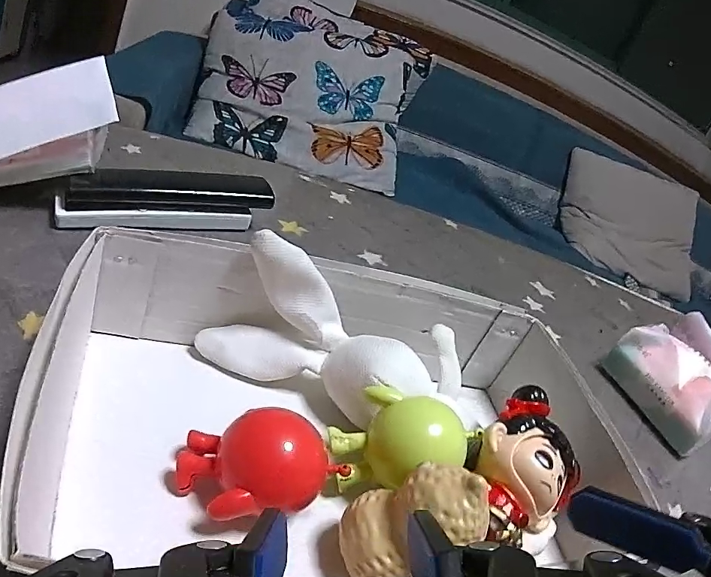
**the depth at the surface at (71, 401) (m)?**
0.245 m or so.

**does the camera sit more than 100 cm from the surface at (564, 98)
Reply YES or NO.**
YES

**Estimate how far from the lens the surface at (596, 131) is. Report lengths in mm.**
Approximately 2183 mm.

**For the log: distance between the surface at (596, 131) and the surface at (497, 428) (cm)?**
Around 228.1 cm.

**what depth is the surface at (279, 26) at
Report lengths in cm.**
Looks like 154.5 cm.

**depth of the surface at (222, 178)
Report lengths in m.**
I'd say 0.448 m.

